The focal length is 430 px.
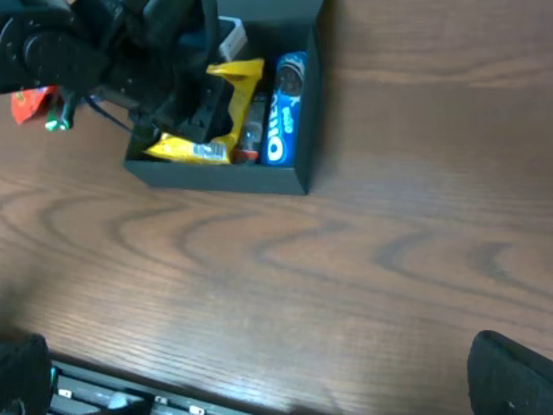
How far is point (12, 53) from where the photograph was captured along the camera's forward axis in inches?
10.24

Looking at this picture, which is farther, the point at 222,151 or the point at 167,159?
the point at 167,159

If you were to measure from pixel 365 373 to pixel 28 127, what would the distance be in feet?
1.896

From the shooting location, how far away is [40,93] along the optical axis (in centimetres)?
60.9

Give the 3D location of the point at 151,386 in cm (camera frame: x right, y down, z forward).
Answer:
(-13.6, 19.6, 46.1)

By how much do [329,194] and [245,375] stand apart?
21.6 centimetres

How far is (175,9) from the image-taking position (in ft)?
1.060

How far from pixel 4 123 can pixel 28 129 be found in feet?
0.170

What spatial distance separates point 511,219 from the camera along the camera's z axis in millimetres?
443

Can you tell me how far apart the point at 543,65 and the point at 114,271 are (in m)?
0.548

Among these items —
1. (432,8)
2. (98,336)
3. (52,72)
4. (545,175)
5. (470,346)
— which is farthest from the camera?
(432,8)

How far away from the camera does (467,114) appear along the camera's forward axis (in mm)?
489

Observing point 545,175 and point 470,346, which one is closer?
point 470,346

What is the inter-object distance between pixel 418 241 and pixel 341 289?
0.094 metres

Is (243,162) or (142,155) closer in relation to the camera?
(243,162)

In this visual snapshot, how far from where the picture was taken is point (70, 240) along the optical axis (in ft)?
1.791

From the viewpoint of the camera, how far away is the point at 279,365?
0.443 metres

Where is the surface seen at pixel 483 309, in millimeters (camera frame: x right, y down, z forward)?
(197, 98, 421)

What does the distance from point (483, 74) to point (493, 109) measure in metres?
0.046

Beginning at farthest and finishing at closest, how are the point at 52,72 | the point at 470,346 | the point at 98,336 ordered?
the point at 98,336 > the point at 470,346 > the point at 52,72

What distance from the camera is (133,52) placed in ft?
1.087

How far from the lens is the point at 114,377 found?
45.7 centimetres

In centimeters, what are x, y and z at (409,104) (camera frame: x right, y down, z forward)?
(15.4, -12.0, 50.9)
